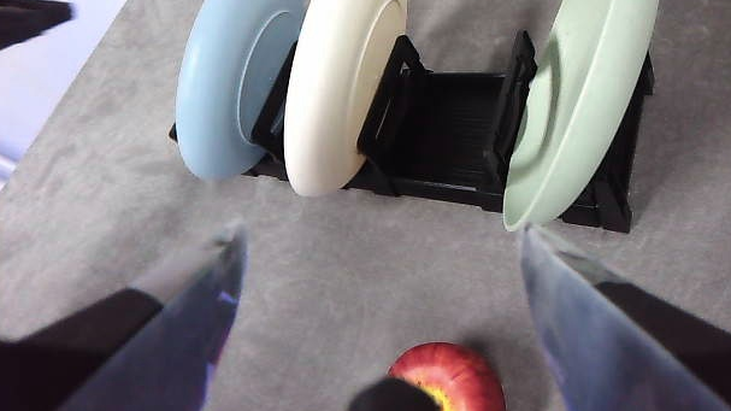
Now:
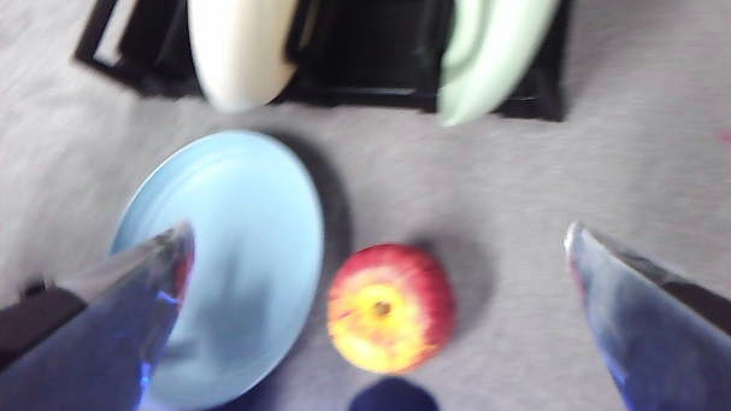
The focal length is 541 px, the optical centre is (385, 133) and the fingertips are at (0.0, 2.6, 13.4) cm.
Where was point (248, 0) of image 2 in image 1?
[334, 99]
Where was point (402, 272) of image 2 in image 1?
[455, 375]
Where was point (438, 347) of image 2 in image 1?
out of view
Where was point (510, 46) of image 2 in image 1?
[575, 152]
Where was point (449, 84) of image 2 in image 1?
[515, 185]
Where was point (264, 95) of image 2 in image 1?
[337, 180]
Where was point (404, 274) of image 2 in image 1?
[456, 376]
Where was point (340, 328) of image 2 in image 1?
out of view
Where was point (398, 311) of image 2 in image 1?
out of view
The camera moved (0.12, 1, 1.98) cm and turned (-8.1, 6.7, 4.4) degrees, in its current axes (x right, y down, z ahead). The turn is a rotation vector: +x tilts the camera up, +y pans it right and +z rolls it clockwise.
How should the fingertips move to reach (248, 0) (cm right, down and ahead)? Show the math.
Same point in image 1: (334, 99)
Lens distortion: small
With the camera's turn undone = (334, 99) rotated by (8.1, -6.7, -4.4) degrees = (262, 26)
Disparity in y = 26 − 0 = 26 px
Pixels from centre = 26 − 133 = -107 px
Depth = (focal length × move down − pixels from centre × move ahead) ÷ disparity = (541 × 1 − (-107) × 1.98) ÷ 26 = (541 − (-211.86)) ÷ 26 = 752.86 ÷ 26 = 29.0 cm
Right of the camera = (x − centre x) × depth ÷ focal length = (248 − 385) × 29.0 ÷ 541 = -7.3 cm
Down from the camera = (y − centre y) × depth ÷ focal length = (0 − 133) × 29.0 ÷ 541 = -7.1 cm
From the fingertips = (right, down, depth) − fingertips = (-7.3, -7.1, 29.0) − (0.0, 2.6, 13.4) = (-7.3, -9.7, 15.6) cm
If I closed now, would that point be between the fingertips? no
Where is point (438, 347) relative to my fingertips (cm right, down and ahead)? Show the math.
Same point in image 1: out of view, so can't triangulate
Estimated depth ≈ 30.5 cm
Right of the camera = (x − centre x) × depth ÷ focal length = (438 − 385) × 30.5 ÷ 541 = 3.0 cm
Down from the camera = (y − centre y) × depth ÷ focal length = (347 − 133) × 30.5 ÷ 541 = 12.1 cm
From the fingertips = (right, down, depth) − fingertips = (3.0, 12.1, 30.5) − (0.0, 2.6, 13.4) = (3.0, 9.5, 17.1) cm
If I closed now, would that point be between the fingertips? no
